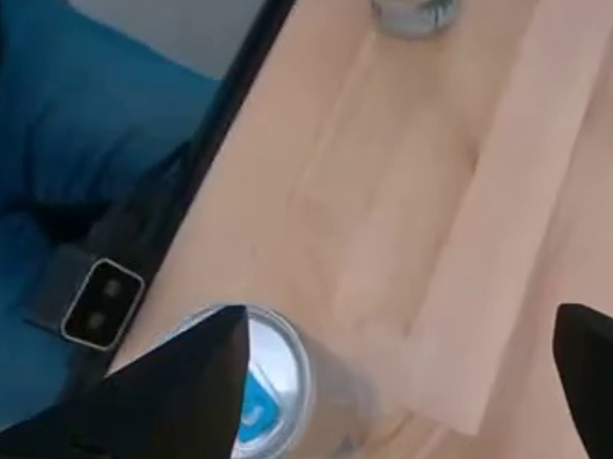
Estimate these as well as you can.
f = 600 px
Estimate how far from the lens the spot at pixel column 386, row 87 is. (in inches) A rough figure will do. About 14 in.
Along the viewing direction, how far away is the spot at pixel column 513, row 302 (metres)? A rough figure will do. Somewhere near 0.30 m.
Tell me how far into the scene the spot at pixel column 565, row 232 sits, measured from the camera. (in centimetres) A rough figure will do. Its depth is about 30 cm.
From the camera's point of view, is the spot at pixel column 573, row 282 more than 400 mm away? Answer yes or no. No
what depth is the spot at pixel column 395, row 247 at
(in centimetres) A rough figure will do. Looks like 32 cm.
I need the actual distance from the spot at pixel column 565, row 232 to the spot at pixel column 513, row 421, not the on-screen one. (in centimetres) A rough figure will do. Best guess: 10 cm.
